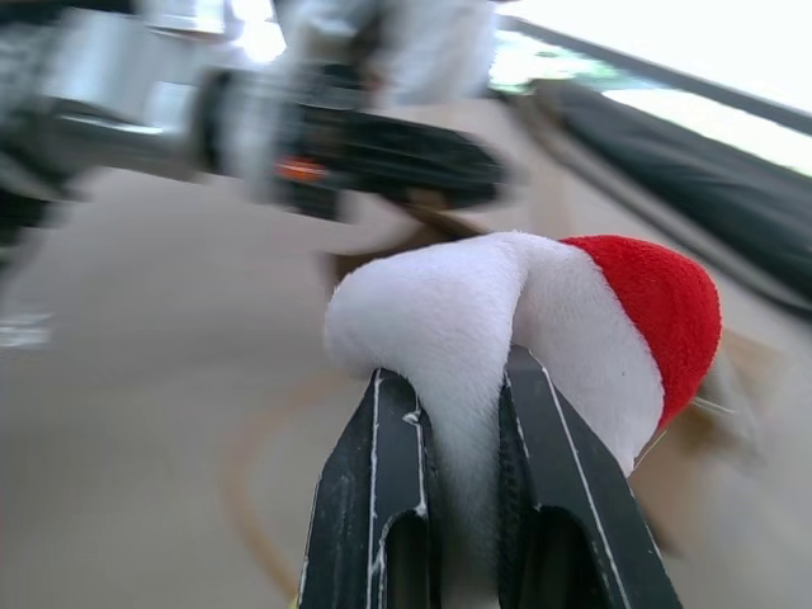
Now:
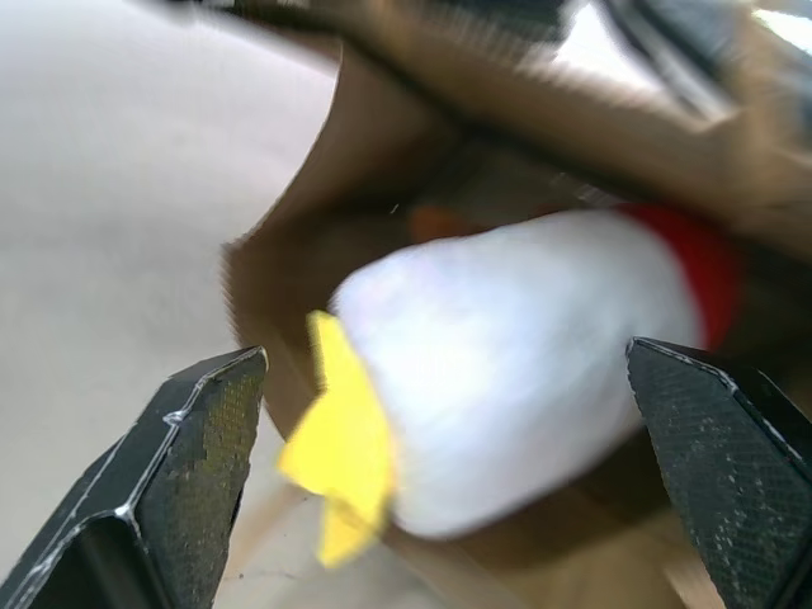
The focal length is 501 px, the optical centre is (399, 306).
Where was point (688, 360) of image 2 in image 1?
on the gripper
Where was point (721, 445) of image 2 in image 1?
on the gripper
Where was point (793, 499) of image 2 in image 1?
on the gripper
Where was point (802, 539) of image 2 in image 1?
on the gripper
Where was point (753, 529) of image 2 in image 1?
on the gripper
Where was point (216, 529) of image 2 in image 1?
on the gripper
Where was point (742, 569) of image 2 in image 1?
on the gripper
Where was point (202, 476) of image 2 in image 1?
on the gripper
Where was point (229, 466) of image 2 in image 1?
on the gripper
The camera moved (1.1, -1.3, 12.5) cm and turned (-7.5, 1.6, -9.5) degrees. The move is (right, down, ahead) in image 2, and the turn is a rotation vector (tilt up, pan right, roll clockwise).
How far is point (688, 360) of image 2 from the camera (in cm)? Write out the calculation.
Match in image 1: it moves with the camera, so can't triangulate
Depth by eye ~ 8.0 cm
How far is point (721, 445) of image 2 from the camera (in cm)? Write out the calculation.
Match in image 1: it moves with the camera, so can't triangulate
Depth by eye ~ 7.0 cm
